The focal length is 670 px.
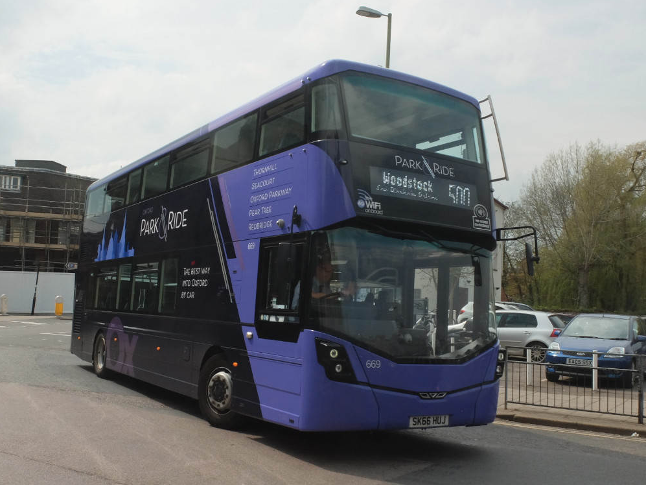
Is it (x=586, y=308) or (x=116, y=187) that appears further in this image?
(x=586, y=308)

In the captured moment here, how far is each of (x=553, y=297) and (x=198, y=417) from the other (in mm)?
39793

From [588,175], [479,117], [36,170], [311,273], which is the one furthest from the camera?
[36,170]

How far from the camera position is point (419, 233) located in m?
7.47

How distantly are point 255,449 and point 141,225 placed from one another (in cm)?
562

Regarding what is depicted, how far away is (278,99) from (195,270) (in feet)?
9.67

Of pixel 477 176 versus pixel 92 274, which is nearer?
pixel 477 176

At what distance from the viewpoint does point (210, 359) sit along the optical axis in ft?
29.7

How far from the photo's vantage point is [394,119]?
7.61 metres

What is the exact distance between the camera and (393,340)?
281 inches

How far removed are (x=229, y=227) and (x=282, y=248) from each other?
6.75ft

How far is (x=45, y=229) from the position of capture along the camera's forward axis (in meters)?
50.2

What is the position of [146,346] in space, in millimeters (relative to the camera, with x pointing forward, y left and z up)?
(11296, 3004, -1771)

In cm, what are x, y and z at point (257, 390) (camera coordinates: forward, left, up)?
(781, 77, -172)

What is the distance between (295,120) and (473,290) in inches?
111

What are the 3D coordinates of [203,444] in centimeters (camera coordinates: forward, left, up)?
(773, 139, -235)

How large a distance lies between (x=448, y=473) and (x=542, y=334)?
14189 millimetres

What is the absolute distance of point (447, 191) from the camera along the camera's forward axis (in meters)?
7.71

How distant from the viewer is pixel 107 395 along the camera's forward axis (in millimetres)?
11198

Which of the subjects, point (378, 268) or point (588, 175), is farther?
point (588, 175)

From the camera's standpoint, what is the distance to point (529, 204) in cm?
4499

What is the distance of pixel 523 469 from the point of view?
7.09m

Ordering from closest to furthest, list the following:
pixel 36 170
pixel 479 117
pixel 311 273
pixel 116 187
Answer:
pixel 311 273 → pixel 479 117 → pixel 116 187 → pixel 36 170
